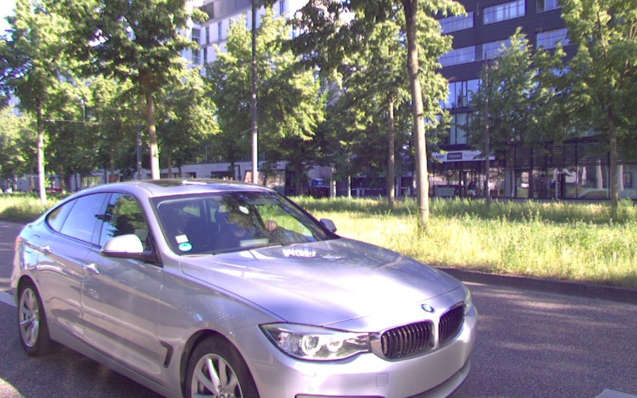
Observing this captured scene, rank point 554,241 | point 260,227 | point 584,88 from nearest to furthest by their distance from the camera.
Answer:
point 260,227
point 554,241
point 584,88

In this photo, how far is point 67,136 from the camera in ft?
183

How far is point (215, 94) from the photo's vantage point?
3466 cm

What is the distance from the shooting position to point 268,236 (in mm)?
4832

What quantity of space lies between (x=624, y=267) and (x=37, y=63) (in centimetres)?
2234

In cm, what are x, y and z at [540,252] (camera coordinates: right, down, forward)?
(323, 76, 768)

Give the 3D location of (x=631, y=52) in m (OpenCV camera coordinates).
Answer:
(9.82, -4.45, 16.00)

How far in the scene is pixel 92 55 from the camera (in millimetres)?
17106

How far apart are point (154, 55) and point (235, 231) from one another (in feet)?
41.1

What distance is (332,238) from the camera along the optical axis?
14.8 feet

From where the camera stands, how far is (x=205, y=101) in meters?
39.3

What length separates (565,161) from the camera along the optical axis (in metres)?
46.0

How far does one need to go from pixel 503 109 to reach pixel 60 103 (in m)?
22.7

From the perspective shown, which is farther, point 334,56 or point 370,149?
point 370,149

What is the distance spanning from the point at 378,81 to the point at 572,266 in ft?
66.4

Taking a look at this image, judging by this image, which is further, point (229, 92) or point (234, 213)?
point (229, 92)

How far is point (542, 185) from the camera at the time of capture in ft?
147

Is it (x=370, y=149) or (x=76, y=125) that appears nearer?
(x=370, y=149)

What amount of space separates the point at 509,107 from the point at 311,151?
61.7 feet

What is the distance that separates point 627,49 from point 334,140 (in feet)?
84.8

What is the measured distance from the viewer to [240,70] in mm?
32987

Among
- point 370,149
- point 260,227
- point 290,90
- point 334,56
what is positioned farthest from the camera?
point 370,149

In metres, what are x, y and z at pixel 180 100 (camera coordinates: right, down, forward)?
(-9.29, -6.56, 37.91)
